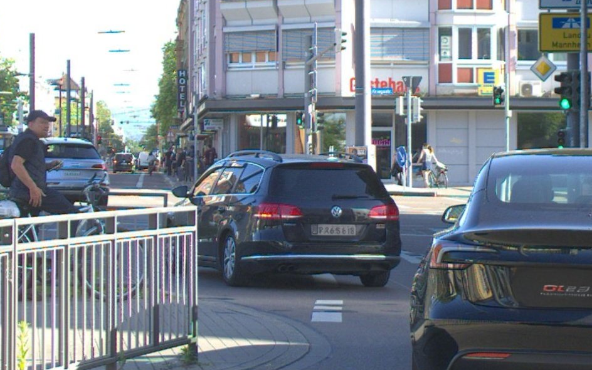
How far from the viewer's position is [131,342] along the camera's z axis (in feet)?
40.4

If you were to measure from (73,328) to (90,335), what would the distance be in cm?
16

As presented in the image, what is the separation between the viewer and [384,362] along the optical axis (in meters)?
14.8

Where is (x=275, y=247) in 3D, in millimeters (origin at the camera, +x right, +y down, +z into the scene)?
(-211, 630, 21876)

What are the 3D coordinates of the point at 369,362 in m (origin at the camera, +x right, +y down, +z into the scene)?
(0.50, 1.20, 14.69)

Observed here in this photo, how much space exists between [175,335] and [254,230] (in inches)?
357

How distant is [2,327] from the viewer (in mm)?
10584

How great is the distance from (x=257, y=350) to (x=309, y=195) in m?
7.00

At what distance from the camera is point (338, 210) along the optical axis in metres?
21.9

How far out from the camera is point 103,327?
39.3ft

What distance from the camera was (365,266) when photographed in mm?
21937

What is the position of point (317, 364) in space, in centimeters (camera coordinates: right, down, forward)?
(14, 119, 1434)

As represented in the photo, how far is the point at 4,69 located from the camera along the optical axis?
44403 mm

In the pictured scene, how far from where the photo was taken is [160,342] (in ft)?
41.9

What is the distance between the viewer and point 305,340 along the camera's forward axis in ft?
52.9

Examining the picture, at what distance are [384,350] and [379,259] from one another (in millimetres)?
6575
